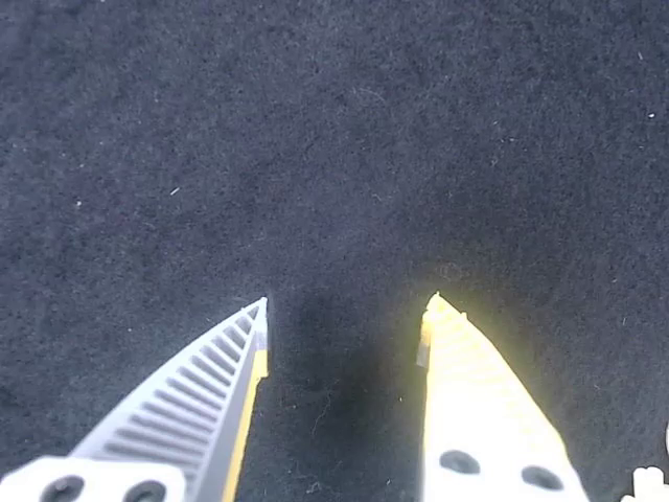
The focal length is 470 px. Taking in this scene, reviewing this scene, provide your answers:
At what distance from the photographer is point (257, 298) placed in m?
0.153

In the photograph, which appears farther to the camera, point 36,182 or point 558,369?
point 558,369

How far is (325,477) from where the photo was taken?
0.164 metres

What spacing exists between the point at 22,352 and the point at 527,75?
182 millimetres

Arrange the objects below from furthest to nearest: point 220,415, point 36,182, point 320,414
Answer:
point 320,414
point 36,182
point 220,415

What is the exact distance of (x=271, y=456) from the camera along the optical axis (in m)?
0.160

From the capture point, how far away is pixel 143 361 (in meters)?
0.150

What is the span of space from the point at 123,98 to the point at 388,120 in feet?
0.264

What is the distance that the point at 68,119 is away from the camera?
0.139 meters

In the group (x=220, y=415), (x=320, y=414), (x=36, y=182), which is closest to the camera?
(x=220, y=415)

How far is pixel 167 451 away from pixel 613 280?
15.9 cm

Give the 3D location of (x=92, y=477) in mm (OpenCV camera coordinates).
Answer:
(-34, 34, 71)

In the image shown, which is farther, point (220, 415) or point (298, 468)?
point (298, 468)

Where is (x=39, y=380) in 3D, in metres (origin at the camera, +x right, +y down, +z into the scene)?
(-0.087, 0.041, 0.146)

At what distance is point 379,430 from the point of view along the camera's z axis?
164 mm

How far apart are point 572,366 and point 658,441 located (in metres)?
0.051

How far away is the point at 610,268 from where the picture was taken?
0.170m

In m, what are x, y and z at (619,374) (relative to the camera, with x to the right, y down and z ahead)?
(0.109, 0.048, 0.176)

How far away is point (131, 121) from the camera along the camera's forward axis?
0.141 m

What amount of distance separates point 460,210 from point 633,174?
65 mm

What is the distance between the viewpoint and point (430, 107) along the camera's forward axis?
0.154 metres

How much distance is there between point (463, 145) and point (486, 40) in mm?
34
